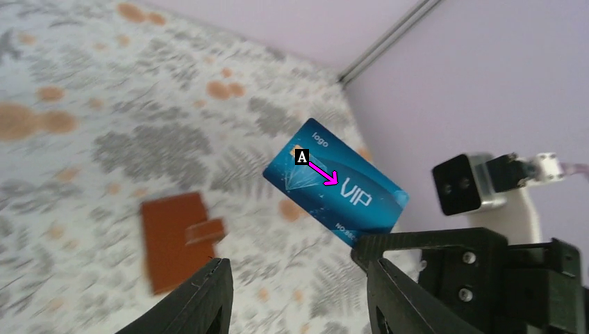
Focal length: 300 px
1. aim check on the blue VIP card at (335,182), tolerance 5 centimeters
yes
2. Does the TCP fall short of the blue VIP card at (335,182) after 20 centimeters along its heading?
no
